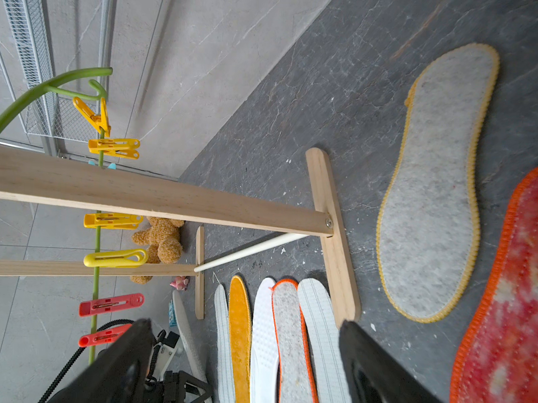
Operator: Scanning the image like a line of Arabic text, which would you come to first, the felt insole @ (429, 219) or the yellow clip @ (104, 259)? Answer in JSON.
Robot: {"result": "the felt insole"}
Operator: Suppose two copies of the felt insole @ (429, 219) slid sideways at the same speed in opposite directions. Which way, right or left, is the one that exits the photo first going? Answer in JSON.
Robot: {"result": "right"}
